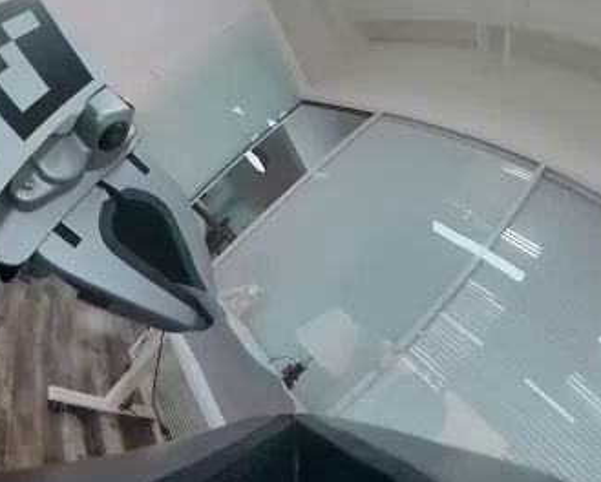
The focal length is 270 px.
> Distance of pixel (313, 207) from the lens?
142 centimetres
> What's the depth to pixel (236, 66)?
189 centimetres
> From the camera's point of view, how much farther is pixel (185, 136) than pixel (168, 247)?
175 centimetres
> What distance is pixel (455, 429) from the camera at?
65 centimetres
